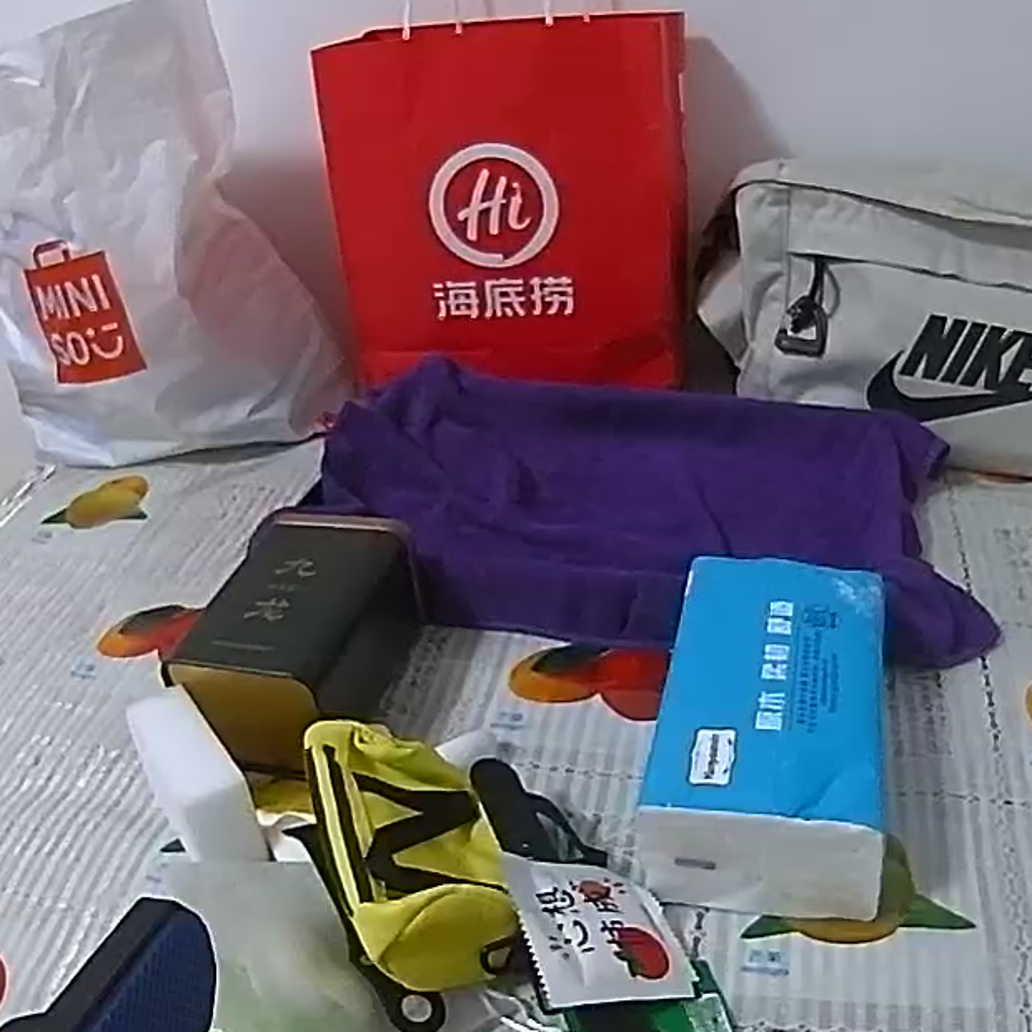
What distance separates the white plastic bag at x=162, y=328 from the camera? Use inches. 23.2
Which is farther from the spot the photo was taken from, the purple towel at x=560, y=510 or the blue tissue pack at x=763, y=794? purple towel
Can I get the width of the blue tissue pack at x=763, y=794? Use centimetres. 8.5
